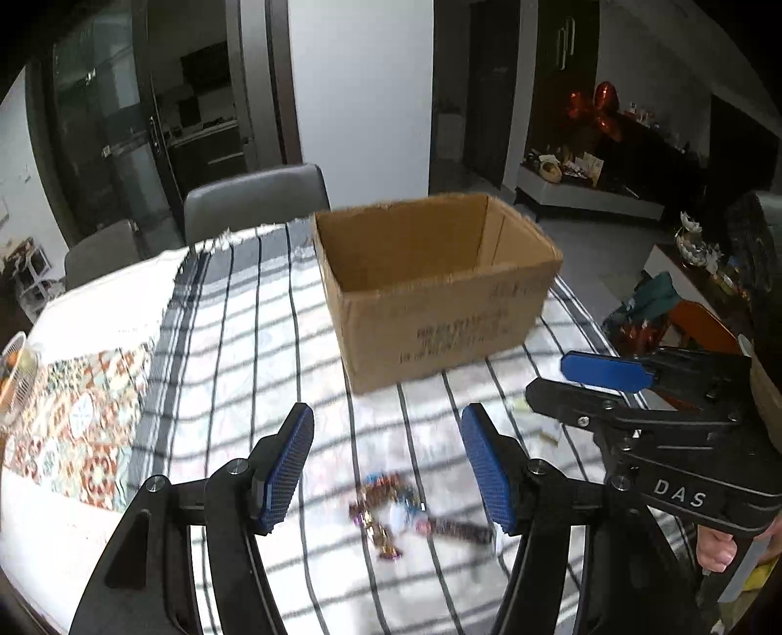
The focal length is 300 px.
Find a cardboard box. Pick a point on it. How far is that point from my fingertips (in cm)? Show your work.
Where the fingertips would meet: at (387, 410), depth ≈ 13.1 cm
Cardboard box: at (435, 283), depth ≈ 23.1 cm
Forward = object depth − fingertip depth = 23.1 − 13.1 = 10.0 cm
Right of the fingertips ≈ 3.8 cm
Down from the fingertips ≈ -7.3 cm
Straight-line distance = √(forward² + right² + down²) = √(10.0² + 3.8² + (-7.3)²) = 13.0 cm
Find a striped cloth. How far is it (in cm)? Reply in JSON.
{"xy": [248, 340], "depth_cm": 38.9}
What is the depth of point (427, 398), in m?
0.331
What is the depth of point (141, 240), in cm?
125.9
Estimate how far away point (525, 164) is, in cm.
199.5
